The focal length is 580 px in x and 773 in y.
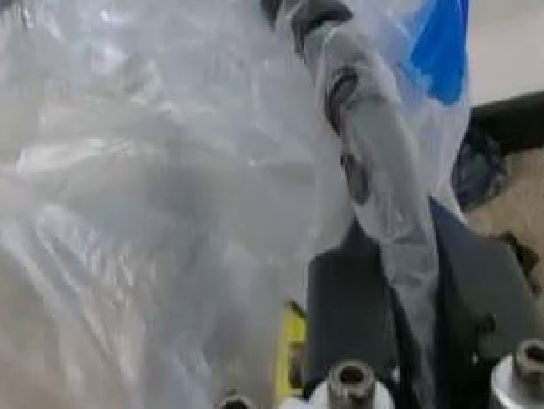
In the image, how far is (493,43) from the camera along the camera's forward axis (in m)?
0.487

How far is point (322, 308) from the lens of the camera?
0.100 metres

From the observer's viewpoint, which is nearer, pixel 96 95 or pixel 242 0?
pixel 242 0

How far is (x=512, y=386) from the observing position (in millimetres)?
82

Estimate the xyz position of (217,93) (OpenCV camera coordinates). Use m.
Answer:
(-0.013, -0.021, 0.147)

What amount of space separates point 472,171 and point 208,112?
0.439 m

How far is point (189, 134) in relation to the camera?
157 mm

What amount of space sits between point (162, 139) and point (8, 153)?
4.8 centimetres

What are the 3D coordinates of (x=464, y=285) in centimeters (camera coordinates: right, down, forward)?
(3.4, 1.1, 9.8)

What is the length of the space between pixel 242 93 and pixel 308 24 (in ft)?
0.111

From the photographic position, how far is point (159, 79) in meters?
0.153

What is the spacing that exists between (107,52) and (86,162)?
29mm

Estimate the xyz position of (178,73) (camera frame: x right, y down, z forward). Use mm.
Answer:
(-23, -24, 149)

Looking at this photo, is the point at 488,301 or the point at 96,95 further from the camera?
the point at 96,95

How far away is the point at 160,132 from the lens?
160 millimetres

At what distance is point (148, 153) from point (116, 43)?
0.080ft

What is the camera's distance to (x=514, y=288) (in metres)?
0.099

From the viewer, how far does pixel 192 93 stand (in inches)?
5.93

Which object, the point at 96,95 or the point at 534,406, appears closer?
the point at 534,406

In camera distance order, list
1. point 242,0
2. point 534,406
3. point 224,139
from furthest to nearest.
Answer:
point 224,139 → point 242,0 → point 534,406

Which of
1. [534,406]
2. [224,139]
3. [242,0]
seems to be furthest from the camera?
[224,139]

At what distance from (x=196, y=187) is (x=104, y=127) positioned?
0.029 meters

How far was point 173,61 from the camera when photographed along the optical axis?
0.148 m
